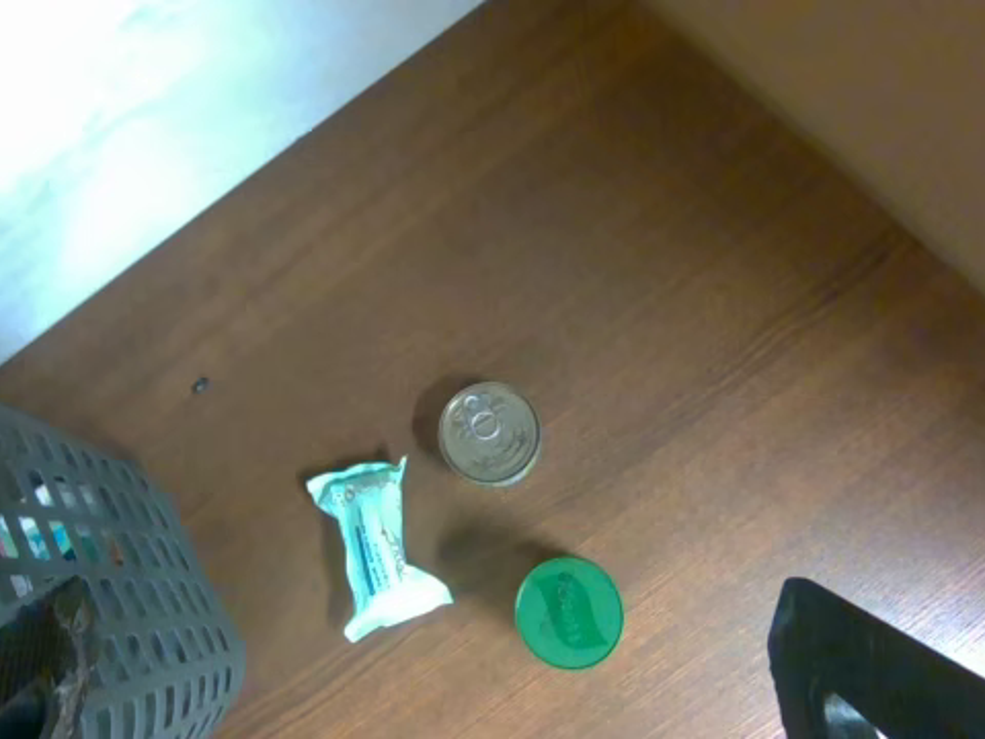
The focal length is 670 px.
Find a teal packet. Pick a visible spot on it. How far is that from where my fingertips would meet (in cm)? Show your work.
Where the fingertips would meet: at (435, 612), depth ≈ 9.5 cm
Teal packet: at (399, 592), depth ≈ 45.6 cm
Forward = object depth - fingertip depth = 45.6 - 9.5 = 36.1 cm
Right of the fingertips ≈ -2.6 cm
Down from the fingertips ≈ 11.9 cm
Total distance = √(forward² + right² + down²) = √(36.1² + (-2.6)² + 11.9²) = 38.1 cm
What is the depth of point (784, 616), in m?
0.091
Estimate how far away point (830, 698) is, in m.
0.081
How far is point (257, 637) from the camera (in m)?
0.514
